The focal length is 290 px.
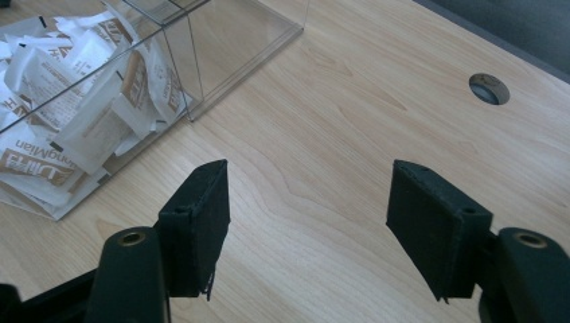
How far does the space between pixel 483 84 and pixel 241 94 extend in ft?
0.973

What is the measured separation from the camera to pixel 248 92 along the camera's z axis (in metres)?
0.308

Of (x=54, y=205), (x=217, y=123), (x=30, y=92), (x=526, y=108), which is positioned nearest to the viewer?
(x=30, y=92)

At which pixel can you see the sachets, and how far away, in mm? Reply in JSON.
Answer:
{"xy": [66, 115], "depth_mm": 207}

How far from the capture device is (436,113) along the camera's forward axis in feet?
1.056

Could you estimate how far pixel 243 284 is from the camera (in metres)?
0.222

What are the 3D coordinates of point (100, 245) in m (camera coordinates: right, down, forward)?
(-0.142, 0.064, 0.224)

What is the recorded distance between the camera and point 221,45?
33.5cm

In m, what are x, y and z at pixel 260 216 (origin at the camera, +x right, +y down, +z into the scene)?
(-0.020, 0.045, 0.247)

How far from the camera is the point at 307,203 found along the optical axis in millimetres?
256

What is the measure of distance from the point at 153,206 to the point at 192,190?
0.183 m

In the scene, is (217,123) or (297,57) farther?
(297,57)

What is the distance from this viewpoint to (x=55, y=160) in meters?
0.197

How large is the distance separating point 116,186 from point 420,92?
328 mm

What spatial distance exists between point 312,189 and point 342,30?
0.741 ft

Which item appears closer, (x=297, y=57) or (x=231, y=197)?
(x=231, y=197)

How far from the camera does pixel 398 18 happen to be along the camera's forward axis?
0.395 m

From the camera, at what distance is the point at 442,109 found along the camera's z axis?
0.326m
